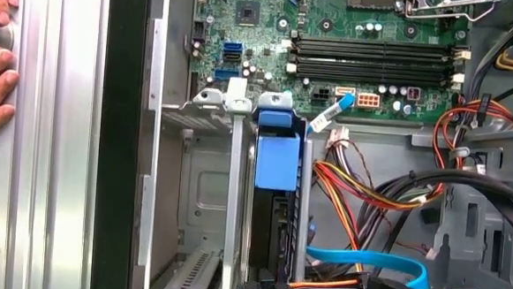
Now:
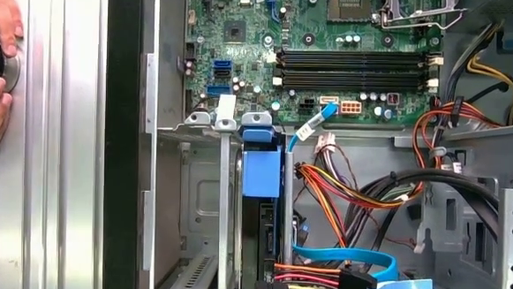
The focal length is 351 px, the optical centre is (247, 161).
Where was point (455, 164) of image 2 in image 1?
[479, 166]
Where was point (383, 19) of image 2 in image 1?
[407, 8]
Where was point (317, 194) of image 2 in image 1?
[329, 191]
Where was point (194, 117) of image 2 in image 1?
[204, 95]
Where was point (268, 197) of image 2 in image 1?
[283, 190]
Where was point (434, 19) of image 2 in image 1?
[462, 9]
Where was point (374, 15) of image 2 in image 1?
[398, 3]
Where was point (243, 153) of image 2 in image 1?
[257, 139]
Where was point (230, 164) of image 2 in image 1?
[241, 150]
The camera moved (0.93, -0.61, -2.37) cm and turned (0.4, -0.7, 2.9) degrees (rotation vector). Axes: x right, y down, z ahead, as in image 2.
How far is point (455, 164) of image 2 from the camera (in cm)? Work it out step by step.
Same point in image 1: (479, 166)
Lens distortion: small
Corrected for the turn = (479, 166) rotated by (-0.4, 0.7, -2.9) degrees = (485, 157)
Shift in x = 485 - 455 = 30 px
Pixels from centre = 485 - 247 = 238 px
Depth = (focal length · move right - pixels from centre · move ahead) / shift = (351 · 0.93 - 238 · (-2.37)) / 30 = (326.43 - (-564.06)) / 30 = 890.49 / 30 = 29.7 cm
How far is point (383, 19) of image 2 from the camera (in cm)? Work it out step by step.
Same point in image 1: (407, 8)
Lens distortion: small
Corrected for the turn = (407, 8) rotated by (-0.4, 0.7, -2.9) degrees = (404, 2)
Shift in x = 404 - 383 = 21 px
Pixels from centre = 404 - 247 = 157 px
Depth = (focal length · move right - pixels from centre · move ahead) / shift = (351 · 0.93 - 157 · (-2.37)) / 21 = (326.43 - (-372.09)) / 21 = 698.52 / 21 = 33.3 cm
